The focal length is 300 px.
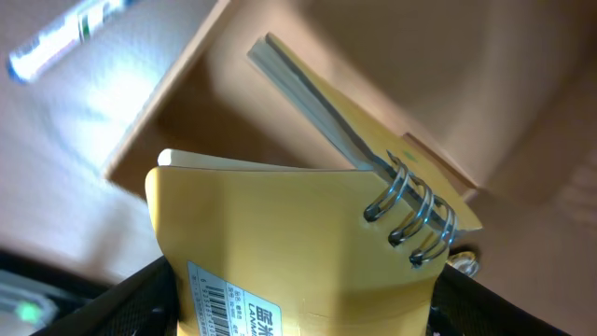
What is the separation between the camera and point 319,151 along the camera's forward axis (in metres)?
0.283

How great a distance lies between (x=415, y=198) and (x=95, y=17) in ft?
0.775

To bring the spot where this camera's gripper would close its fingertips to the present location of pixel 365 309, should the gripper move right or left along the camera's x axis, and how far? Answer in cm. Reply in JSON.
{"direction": "right", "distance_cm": 1.8}

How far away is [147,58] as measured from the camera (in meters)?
0.229

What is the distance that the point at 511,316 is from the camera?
6.0 centimetres

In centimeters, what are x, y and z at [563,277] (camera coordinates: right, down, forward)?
(38.4, 15.9, 42.9)

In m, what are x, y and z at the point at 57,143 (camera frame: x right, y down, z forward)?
(-0.201, -0.020, 0.253)

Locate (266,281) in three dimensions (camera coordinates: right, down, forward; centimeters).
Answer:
(-0.7, 2.9, 7.7)

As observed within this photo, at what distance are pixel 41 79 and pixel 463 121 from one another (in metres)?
0.302

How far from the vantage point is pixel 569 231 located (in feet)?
1.254

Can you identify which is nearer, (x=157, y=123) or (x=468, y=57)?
(x=468, y=57)

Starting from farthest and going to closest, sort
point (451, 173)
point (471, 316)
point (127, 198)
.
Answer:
point (127, 198) > point (451, 173) > point (471, 316)

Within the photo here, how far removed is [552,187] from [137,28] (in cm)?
44.4

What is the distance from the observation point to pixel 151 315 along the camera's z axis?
7.4cm

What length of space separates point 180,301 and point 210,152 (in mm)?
198

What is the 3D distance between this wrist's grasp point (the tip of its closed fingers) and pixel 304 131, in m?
0.188

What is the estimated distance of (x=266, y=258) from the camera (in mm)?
75

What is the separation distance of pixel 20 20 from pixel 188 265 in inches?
9.55

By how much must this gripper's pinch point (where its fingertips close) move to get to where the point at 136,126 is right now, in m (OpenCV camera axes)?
(-0.080, -0.055, 0.057)

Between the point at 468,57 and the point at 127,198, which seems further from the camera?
the point at 127,198

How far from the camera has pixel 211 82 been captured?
0.242 metres

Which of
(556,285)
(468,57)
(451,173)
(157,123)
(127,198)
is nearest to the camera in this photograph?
(468,57)

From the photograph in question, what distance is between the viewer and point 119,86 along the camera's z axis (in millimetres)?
236

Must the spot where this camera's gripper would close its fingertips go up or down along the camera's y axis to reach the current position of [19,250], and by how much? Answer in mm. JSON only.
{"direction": "down", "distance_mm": 50}

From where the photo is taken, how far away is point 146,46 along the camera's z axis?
0.738ft

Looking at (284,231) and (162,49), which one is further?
(162,49)

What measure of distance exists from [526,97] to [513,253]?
11.49 inches
